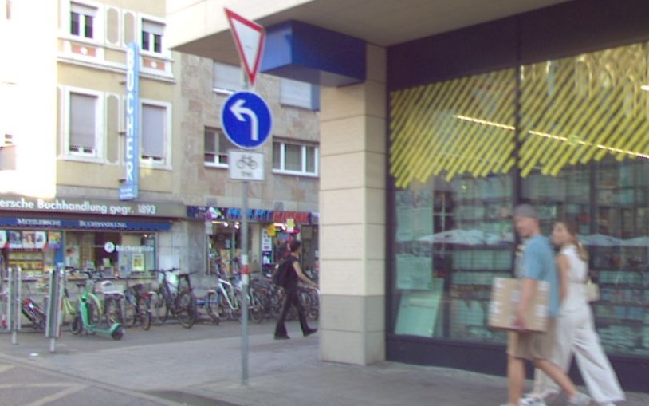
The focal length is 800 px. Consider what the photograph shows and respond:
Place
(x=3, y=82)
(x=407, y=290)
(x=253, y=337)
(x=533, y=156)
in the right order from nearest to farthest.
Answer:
(x=533, y=156)
(x=407, y=290)
(x=253, y=337)
(x=3, y=82)

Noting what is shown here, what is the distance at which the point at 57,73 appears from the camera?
105ft

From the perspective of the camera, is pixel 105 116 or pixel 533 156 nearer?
pixel 533 156

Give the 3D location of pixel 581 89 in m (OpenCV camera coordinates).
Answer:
(2.57, -1.11, 7.70)

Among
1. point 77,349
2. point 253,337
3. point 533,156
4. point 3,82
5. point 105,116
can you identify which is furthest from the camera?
point 105,116

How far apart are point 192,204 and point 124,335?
68.9 ft

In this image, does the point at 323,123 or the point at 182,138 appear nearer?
the point at 323,123

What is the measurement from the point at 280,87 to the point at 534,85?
3112cm

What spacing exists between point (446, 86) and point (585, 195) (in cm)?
4918

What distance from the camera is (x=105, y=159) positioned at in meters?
33.1

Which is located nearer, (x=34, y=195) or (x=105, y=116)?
(x=34, y=195)

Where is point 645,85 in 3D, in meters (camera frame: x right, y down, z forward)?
(2.92, -1.05, 6.93)

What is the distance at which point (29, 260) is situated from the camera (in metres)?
31.6

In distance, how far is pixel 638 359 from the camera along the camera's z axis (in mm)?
6906

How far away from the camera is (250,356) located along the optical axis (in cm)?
1085

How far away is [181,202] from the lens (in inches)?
1375

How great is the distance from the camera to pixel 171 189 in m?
34.7

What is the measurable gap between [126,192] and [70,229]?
95.3 inches

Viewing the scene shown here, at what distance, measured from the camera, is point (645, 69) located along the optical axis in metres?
7.17

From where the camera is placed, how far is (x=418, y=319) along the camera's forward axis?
9371mm

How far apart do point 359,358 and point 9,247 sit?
23.8 m

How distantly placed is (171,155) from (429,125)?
2657 centimetres

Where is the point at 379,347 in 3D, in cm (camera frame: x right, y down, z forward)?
(68, 170, 960)
